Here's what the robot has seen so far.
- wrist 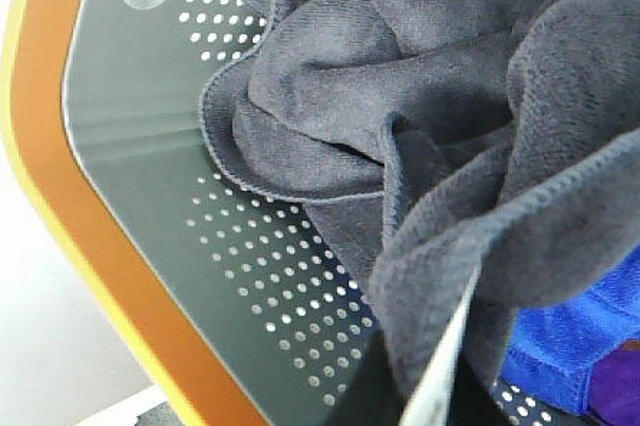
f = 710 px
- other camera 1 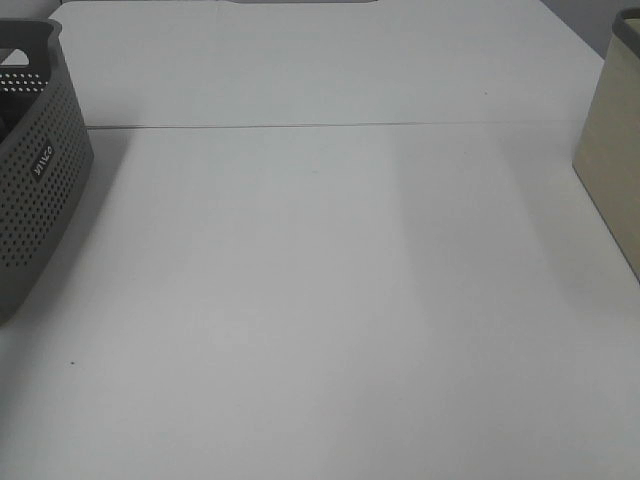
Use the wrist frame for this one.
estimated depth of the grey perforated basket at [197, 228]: 0.320 metres.
